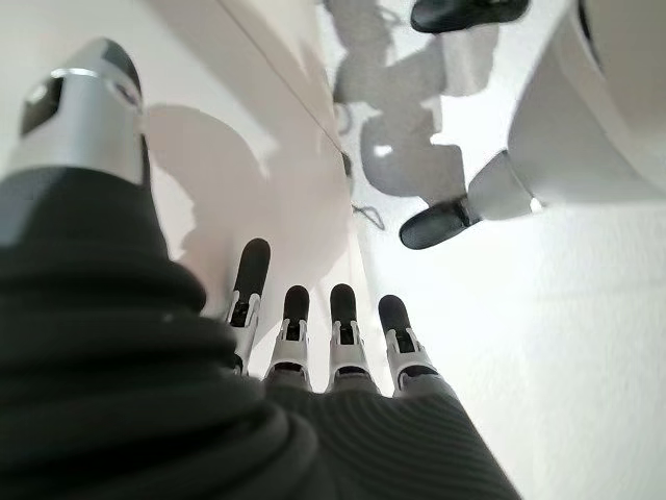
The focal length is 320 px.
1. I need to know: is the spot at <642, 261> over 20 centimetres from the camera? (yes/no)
Yes
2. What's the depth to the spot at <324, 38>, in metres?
0.622 metres from the camera.
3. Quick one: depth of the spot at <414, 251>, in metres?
Estimated at 0.590 metres.
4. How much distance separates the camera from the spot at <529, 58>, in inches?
Approximately 21.8 inches.
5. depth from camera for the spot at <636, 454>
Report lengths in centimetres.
It's 51.9 centimetres away.
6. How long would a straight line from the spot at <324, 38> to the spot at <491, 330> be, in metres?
Looks like 0.601 metres.
